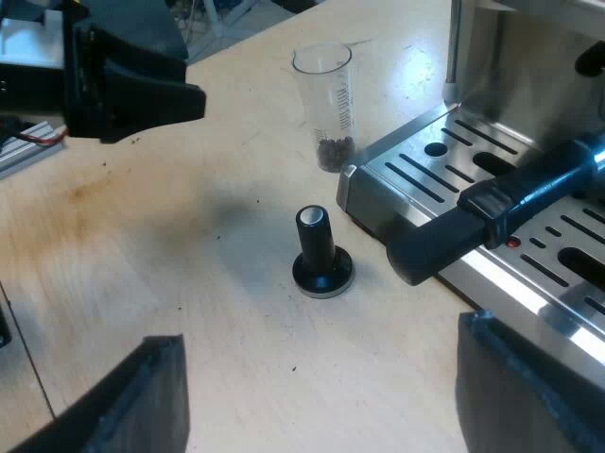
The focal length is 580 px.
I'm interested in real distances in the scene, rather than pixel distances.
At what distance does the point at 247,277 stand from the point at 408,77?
0.323m

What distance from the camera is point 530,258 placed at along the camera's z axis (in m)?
0.389

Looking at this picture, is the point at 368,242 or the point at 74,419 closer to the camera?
the point at 74,419

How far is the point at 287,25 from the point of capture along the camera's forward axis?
0.793 meters

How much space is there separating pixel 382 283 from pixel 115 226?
269mm

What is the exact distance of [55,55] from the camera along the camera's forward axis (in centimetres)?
37.2

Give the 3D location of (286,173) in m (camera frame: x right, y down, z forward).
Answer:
(-0.024, -0.065, 0.579)

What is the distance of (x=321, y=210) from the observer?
42.9 cm

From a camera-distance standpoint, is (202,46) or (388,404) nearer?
(388,404)

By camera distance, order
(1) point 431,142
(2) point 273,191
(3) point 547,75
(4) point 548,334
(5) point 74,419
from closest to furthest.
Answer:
1. (5) point 74,419
2. (4) point 548,334
3. (3) point 547,75
4. (1) point 431,142
5. (2) point 273,191

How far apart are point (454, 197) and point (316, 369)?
0.166 metres

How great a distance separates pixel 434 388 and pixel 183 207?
0.301m

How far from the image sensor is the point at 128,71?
0.387 meters

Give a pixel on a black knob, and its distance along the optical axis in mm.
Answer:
(321,253), 444 mm

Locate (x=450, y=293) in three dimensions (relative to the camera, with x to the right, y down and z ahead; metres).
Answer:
(0.108, 0.044, 0.448)

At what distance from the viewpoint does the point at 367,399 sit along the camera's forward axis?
0.398m

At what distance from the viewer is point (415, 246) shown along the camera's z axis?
0.897 ft

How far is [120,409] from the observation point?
8.4 centimetres
